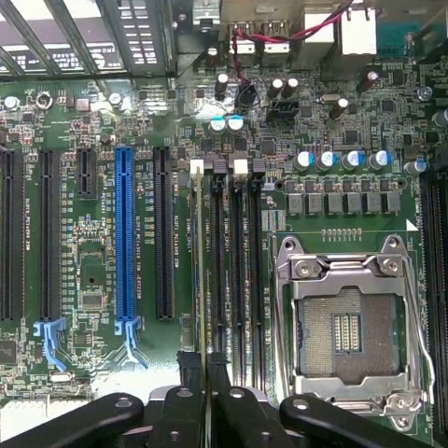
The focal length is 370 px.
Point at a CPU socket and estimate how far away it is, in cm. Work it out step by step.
Pixel: (355, 344)
Edge pixels: (284, 334), (422, 332)
Span in the image = √((422 - 284)² + (334 - 332)²) = 138 px
Actual span ≈ 7.2 cm
Distance from the camera = focal length · actual span / span in the image = 370 · 7.2 / 138 = 19.3 cm
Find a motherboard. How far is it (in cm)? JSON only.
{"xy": [184, 254], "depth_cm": 19.8}
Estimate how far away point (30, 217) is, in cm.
20.0
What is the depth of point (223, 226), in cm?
19.7
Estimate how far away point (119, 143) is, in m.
0.20
